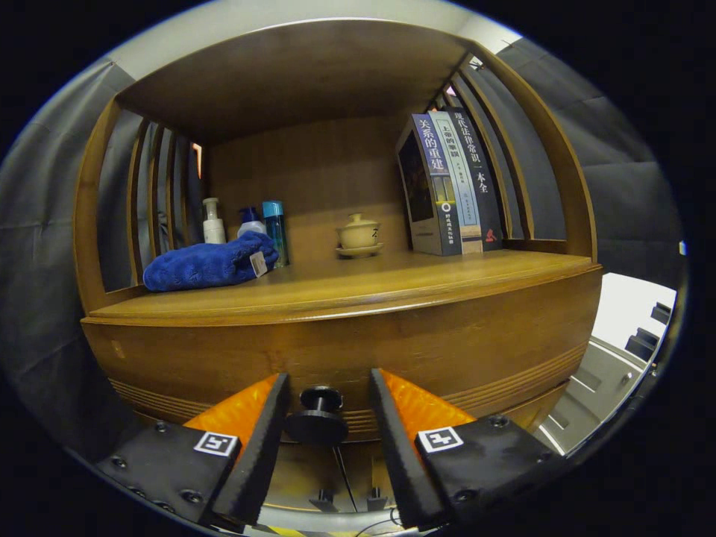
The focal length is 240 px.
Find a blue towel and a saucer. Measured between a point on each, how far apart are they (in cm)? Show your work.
Blue towel: at (202, 265), depth ≈ 27.1 cm
Saucer: at (355, 252), depth ≈ 42.5 cm
Gap in the image plane ≈ 20.4 cm
Depth gap = 42.5 - 27.1 = 15.4 cm
Straight-line distance = √(gap in the image plane² + depth gap²) = √(20.4² + 15.4²) = 25.6 cm
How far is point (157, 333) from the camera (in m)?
0.157
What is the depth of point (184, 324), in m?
0.154
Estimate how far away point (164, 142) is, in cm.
31.8
